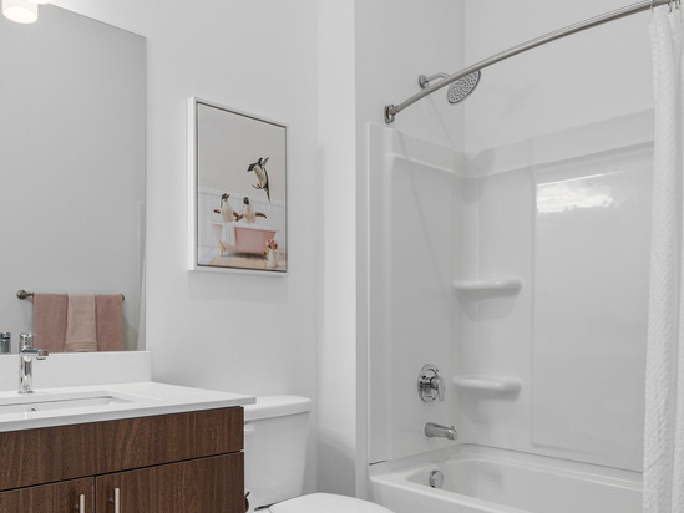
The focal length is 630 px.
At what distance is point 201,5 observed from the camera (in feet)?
7.50

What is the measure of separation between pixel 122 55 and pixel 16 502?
144cm

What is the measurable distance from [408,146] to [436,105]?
371 millimetres

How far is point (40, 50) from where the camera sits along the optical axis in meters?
1.82

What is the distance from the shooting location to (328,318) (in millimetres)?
2567

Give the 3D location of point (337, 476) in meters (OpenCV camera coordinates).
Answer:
(-0.02, 0.88, 2.47)

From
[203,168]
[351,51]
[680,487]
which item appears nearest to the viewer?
[680,487]

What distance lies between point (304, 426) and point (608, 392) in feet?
3.97

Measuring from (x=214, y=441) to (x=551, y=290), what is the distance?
1741 mm

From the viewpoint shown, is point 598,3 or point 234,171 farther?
point 598,3

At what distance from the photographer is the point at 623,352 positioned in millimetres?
2568

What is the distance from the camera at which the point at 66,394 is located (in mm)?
1644

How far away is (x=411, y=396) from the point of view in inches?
104

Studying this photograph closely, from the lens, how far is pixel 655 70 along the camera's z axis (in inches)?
75.9

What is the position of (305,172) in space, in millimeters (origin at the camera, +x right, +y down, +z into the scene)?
(-159, -335, 2623)

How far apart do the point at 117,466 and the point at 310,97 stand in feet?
5.91

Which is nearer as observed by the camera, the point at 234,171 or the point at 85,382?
the point at 85,382

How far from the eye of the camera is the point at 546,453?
270cm

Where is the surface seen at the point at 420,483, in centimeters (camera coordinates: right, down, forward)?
(30, 91, 250)

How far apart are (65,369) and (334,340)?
1.10 meters

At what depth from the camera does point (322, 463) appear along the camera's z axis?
252 centimetres

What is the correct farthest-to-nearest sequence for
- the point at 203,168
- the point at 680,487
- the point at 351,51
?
the point at 351,51 → the point at 203,168 → the point at 680,487

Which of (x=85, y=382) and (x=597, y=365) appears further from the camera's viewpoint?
(x=597, y=365)
